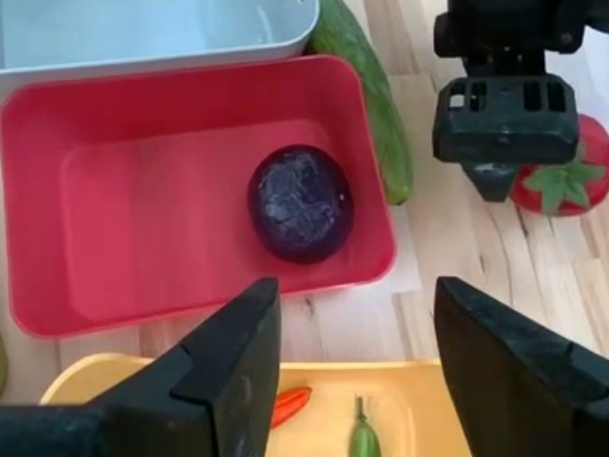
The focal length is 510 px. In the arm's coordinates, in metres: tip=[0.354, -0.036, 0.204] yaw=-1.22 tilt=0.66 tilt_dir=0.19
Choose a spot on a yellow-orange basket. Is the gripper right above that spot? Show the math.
Yellow-orange basket: at (320, 399)
Going straight down, the gripper lands at: (284, 345)
Gap right in the picture ≈ 0.022 m
Gap up in the picture ≈ -0.031 m
Picture right, in the arm's axes = (cos(yaw), sin(yaw)) = (cos(-1.22), sin(-1.22)) = (0.344, -0.939)
Picture up, in the arm's axes = (-sin(yaw), cos(yaw)) = (0.939, 0.344)
Move = gap right × picture right + gap up × picture up = 0.022 × (0.344, -0.939) + (-0.031) × (0.939, 0.344) = (-0.022, -0.031) m
Target = tip + move = (0.354, -0.036) + (-0.022, -0.031) = (0.332, -0.067) m
Length of the move = √((-0.022)² + (-0.031)²) = 0.038 m
Lined up (within 0.02 m)? 0.038 ≥ 0.02, so no
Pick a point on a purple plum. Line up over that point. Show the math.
Purple plum: at (303, 200)
Going straight down, the gripper lands at: (284, 345)
Gap right in the picture ≈ 0.004 m
Gap up in the picture ≈ 0.072 m
Picture right, in the arm's axes = (cos(yaw), sin(yaw)) = (cos(-1.22), sin(-1.22)) = (0.344, -0.939)
Picture up, in the arm's axes = (-sin(yaw), cos(yaw)) = (0.939, 0.344)
Move = gap right × picture right + gap up × picture up = 0.004 × (0.344, -0.939) + 0.072 × (0.939, 0.344) = (0.069, 0.021) m
Target = tip + move = (0.354, -0.036) + (0.069, 0.021) = (0.423, -0.015) m
Length of the move = √(0.069² + 0.021²) = 0.072 m
Lined up to begin with (within 0.02 m)? 0.072 ≥ 0.02, so no
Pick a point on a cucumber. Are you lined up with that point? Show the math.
Cucumber: at (368, 76)
Going straight down, the gripper lands at: (284, 345)
Gap right in the picture ≈ 0.043 m
Gap up in the picture ≈ 0.156 m
Picture right, in the arm's axes = (cos(yaw), sin(yaw)) = (cos(-1.22), sin(-1.22)) = (0.344, -0.939)
Picture up, in the arm's axes = (-sin(yaw), cos(yaw)) = (0.939, 0.344)
Move = gap right × picture right + gap up × picture up = 0.043 × (0.344, -0.939) + 0.156 × (0.939, 0.344) = (0.161, 0.013) m
Target = tip + move = (0.354, -0.036) + (0.161, 0.013) = (0.515, -0.023) m
Length of the move = √(0.161² + 0.013²) = 0.162 m
Lined up (within 0.02 m)? 0.162 ≥ 0.02, so no
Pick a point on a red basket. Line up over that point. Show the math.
Red basket: at (116, 228)
Going straight down, the gripper lands at: (284, 345)
Gap right in the picture ≈ -0.103 m
Gap up in the picture ≈ 0.067 m
Picture right, in the arm's axes = (cos(yaw), sin(yaw)) = (cos(-1.22), sin(-1.22)) = (0.344, -0.939)
Picture up, in the arm's axes = (-sin(yaw), cos(yaw)) = (0.939, 0.344)
Move = gap right × picture right + gap up × picture up = -0.103 × (0.344, -0.939) + 0.067 × (0.939, 0.344) = (0.027, 0.120) m
Target = tip + move = (0.354, -0.036) + (0.027, 0.120) = (0.381, 0.084) m
Length of the move = √(0.027² + 0.120²) = 0.123 m
Lined up to begin with (within 0.02 m)? 0.123 ≥ 0.02, so no
